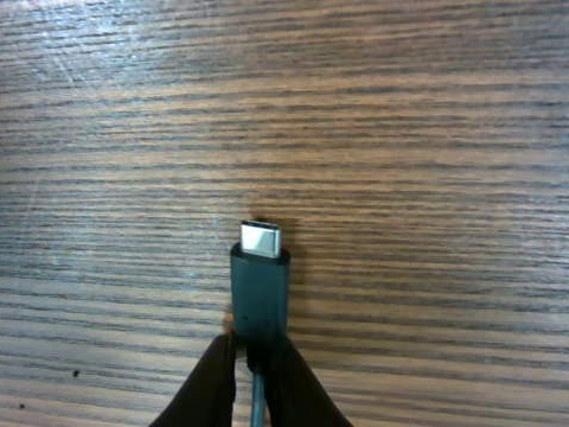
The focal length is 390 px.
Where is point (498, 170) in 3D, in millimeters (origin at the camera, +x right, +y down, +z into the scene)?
(37, -7, 69)

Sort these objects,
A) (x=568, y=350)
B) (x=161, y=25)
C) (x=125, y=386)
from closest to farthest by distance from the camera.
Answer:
(x=161, y=25) → (x=568, y=350) → (x=125, y=386)

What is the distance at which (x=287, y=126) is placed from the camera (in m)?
0.07

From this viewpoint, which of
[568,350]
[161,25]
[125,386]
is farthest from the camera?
[125,386]

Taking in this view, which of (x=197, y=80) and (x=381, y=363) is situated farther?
(x=381, y=363)

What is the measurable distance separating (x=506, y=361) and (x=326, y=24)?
81 millimetres

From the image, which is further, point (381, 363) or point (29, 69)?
point (381, 363)

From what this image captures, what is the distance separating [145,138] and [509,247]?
0.07 m

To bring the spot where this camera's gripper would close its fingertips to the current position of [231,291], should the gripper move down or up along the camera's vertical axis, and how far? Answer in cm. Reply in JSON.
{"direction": "up", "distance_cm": 1.8}

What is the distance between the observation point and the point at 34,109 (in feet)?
0.24

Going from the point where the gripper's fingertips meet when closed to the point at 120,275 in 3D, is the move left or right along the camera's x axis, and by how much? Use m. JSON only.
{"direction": "left", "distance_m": 0.032}

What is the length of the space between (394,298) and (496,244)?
2.2 centimetres

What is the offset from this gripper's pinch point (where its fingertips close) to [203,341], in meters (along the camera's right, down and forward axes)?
(-0.013, -0.002, 0.002)

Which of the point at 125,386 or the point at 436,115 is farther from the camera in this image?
the point at 125,386

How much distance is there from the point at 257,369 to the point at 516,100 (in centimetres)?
7.6

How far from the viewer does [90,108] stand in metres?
0.07

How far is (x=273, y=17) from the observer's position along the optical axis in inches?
2.40

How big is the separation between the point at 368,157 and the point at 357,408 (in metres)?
0.07

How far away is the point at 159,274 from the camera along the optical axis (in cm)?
8.8

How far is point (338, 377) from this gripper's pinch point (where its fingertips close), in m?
0.02

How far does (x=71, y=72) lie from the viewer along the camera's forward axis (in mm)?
68

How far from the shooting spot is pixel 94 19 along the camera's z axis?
63 millimetres

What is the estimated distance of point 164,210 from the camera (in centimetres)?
8.0

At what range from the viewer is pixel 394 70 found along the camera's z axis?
63mm

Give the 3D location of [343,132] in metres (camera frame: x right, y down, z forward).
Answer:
(0.010, -0.014, 0.069)

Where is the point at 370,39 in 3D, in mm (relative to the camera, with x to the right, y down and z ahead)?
(13, -27, 61)

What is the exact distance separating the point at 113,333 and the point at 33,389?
0.150 ft
